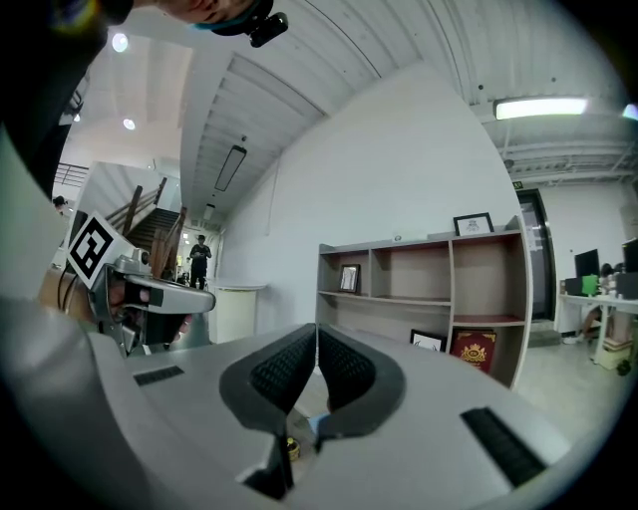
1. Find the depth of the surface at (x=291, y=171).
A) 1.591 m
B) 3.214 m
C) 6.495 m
A)
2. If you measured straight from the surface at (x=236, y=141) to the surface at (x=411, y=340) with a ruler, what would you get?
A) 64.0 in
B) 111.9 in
B)
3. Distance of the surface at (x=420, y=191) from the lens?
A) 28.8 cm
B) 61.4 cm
B)
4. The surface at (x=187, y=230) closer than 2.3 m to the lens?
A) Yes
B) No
B)
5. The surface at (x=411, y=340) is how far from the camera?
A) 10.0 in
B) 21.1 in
B)
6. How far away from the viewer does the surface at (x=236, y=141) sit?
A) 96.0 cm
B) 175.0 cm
B)
